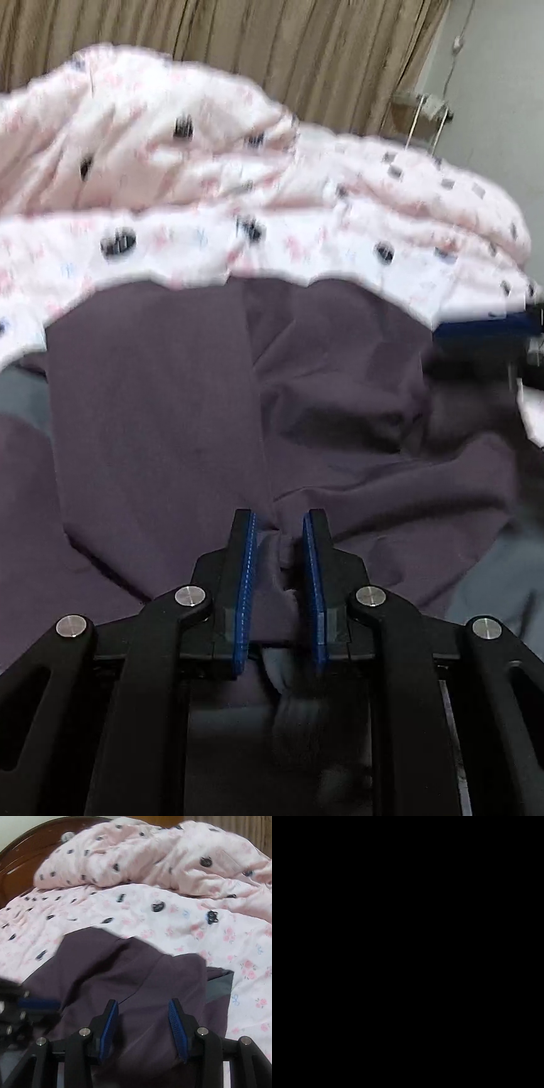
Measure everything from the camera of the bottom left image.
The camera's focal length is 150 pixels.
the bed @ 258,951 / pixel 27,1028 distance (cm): 35
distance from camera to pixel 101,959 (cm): 17
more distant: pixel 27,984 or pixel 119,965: pixel 27,984
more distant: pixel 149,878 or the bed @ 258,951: pixel 149,878
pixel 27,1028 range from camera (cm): 13
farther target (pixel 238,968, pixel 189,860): pixel 189,860
